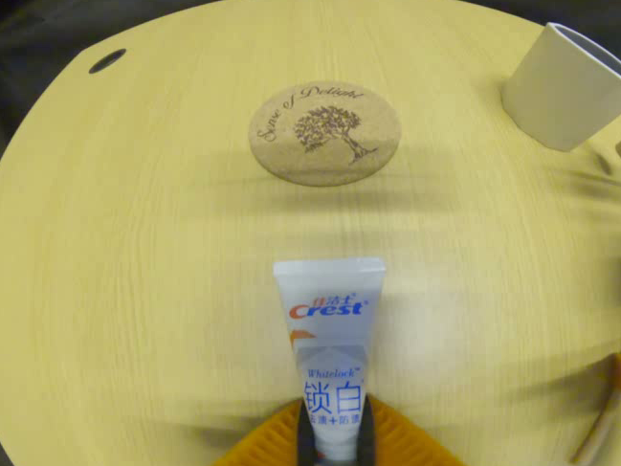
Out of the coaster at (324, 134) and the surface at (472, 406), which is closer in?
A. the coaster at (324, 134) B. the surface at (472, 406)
B. the surface at (472, 406)
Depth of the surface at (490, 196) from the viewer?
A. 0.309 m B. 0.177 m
B. 0.177 m
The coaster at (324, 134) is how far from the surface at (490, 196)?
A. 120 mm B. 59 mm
A. 120 mm
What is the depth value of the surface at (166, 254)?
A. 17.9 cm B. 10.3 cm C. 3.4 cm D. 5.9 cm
A. 17.9 cm
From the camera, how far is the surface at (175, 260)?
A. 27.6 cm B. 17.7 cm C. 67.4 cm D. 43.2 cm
B. 17.7 cm
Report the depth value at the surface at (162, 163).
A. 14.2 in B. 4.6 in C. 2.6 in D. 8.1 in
D. 8.1 in
